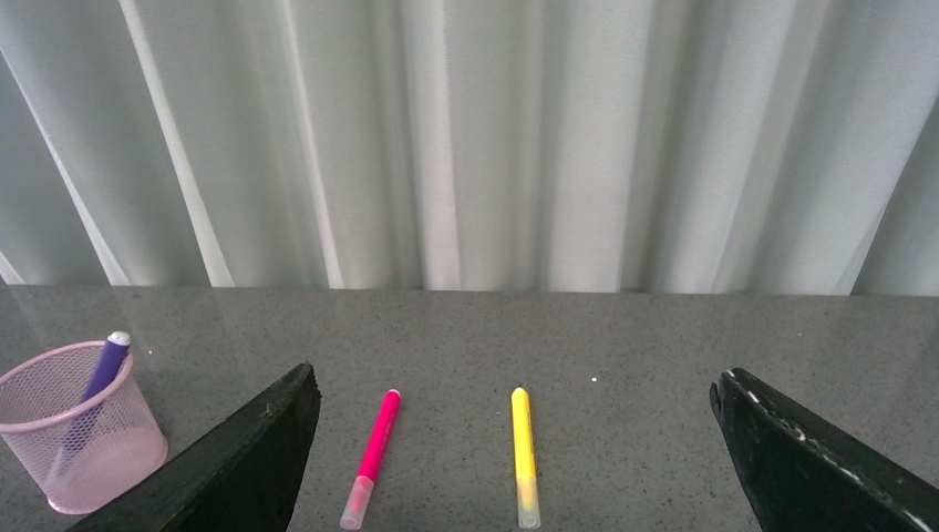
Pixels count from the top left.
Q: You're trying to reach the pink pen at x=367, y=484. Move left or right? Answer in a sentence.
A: With respect to the fingers, the pink pen at x=367, y=484 is located on the left.
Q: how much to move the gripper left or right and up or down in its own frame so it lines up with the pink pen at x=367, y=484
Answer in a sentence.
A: Aligning the claw with the pink pen at x=367, y=484 in gripper coordinates takes 91 millimeters to the left and 267 millimeters down.
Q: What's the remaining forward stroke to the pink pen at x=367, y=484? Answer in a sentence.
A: The forward offset of the pink pen at x=367, y=484 from the gripper's fingertips along the gripper's pointing direction is 168 millimeters.
